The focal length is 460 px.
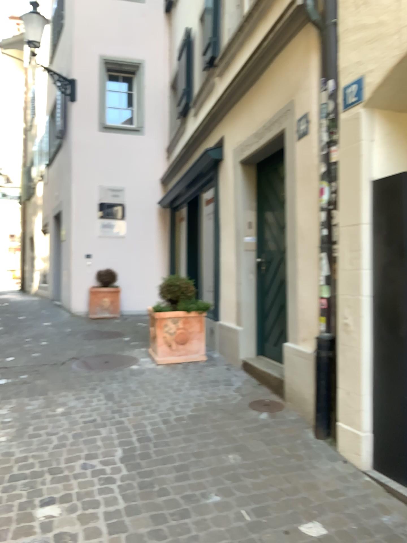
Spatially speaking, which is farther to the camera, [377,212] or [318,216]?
[318,216]

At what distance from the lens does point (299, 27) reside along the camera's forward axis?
3.39 meters

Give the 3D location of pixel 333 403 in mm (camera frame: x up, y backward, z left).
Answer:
(-885, -3037, -855)

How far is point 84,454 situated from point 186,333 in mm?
2224

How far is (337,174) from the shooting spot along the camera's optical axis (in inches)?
116

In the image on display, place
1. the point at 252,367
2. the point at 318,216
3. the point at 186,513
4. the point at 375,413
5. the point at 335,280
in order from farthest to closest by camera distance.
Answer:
1. the point at 252,367
2. the point at 318,216
3. the point at 335,280
4. the point at 375,413
5. the point at 186,513

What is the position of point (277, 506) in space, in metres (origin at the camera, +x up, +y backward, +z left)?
(-1.20, -2.30, -0.37)

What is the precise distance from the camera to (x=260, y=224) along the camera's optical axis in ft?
15.5

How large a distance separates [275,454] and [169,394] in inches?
50.2

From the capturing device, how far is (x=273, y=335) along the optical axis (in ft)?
15.1

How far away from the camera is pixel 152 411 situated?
3.49 meters

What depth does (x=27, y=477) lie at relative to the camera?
2551 mm

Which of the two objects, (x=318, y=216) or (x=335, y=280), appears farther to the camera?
(x=318, y=216)

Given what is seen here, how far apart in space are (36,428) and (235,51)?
3712mm

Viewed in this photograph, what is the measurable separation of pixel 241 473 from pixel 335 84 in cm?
247

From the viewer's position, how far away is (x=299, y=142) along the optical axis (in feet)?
11.2

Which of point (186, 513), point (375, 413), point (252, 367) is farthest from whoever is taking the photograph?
point (252, 367)

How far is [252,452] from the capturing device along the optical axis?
287 centimetres

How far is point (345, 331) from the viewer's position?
2.85 meters

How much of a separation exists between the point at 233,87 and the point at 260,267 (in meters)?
1.83

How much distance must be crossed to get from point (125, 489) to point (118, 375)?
6.73 feet

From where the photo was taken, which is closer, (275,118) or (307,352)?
(307,352)

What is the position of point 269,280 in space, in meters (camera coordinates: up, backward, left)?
(-0.10, -4.64, -0.66)
